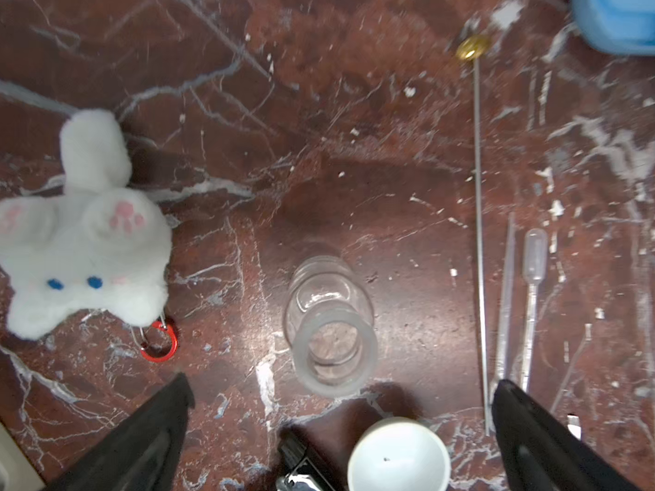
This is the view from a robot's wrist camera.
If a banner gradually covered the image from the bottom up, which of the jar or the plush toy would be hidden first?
the jar
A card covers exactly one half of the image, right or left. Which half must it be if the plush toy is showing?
right
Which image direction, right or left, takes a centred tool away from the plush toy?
right
